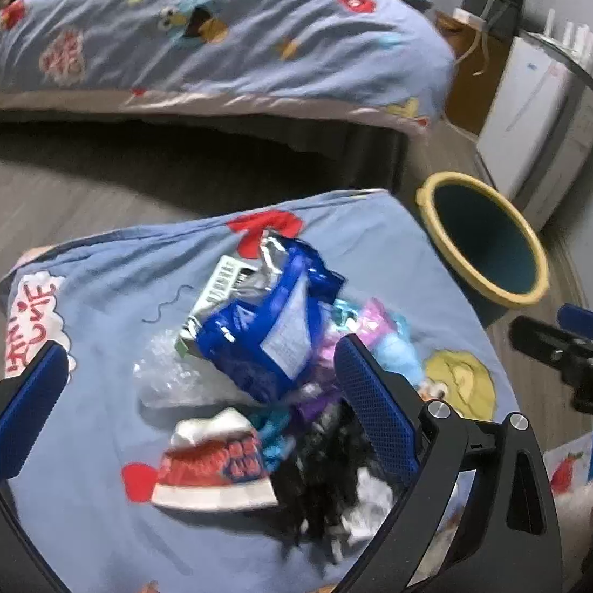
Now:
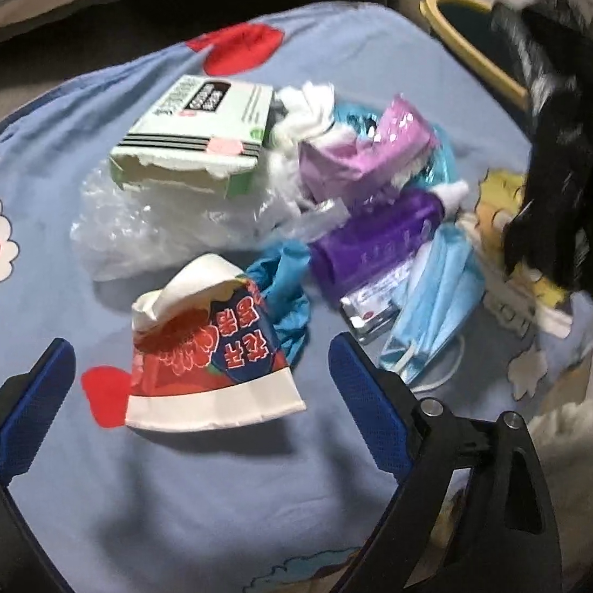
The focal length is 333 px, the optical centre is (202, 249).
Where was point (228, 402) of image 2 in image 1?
[229, 495]
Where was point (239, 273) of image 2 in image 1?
[247, 423]
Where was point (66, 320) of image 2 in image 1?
[114, 427]
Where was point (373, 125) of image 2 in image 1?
[352, 317]
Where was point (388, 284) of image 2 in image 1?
hidden
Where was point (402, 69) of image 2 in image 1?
[387, 263]
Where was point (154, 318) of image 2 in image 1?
[193, 443]
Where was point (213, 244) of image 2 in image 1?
[232, 399]
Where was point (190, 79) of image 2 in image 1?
[229, 262]
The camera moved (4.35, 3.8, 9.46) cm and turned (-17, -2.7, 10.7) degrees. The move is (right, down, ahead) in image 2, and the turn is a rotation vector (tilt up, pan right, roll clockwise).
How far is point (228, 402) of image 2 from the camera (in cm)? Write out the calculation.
Same point in image 1: (229, 495)
Lens distortion: too large to triangulate
Depth by eye ≈ 12.7 cm
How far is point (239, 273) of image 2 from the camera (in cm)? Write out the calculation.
Same point in image 1: (247, 423)
Lens distortion: too large to triangulate
Depth by eye ≈ 13.7 cm
